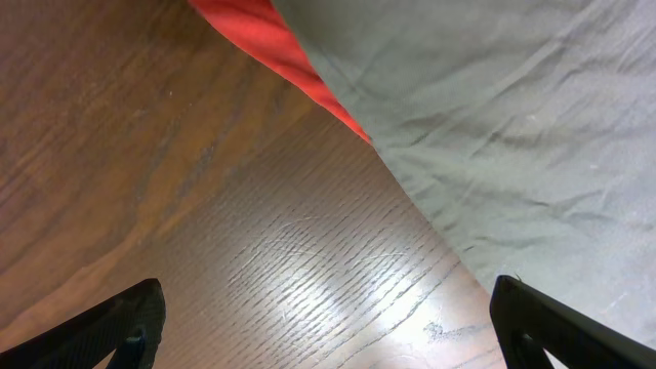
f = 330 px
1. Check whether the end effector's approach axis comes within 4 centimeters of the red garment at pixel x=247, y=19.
no
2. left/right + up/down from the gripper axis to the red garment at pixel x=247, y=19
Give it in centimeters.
left by 4.3 centimeters and up by 7.7 centimeters
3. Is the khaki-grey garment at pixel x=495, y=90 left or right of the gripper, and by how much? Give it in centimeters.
right by 9.9 centimeters
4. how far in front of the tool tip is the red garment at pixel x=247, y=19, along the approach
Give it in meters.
roughly 0.131 meters
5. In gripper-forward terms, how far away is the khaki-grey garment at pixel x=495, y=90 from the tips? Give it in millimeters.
roughly 127 millimeters
